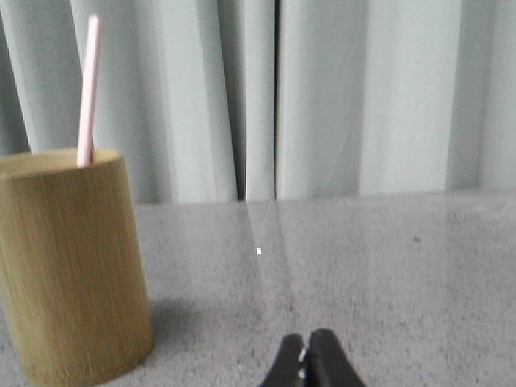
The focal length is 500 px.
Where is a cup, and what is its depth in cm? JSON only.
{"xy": [60, 226], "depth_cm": 26.6}
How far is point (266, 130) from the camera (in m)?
0.667
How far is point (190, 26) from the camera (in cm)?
62.3
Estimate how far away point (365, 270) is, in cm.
44.5
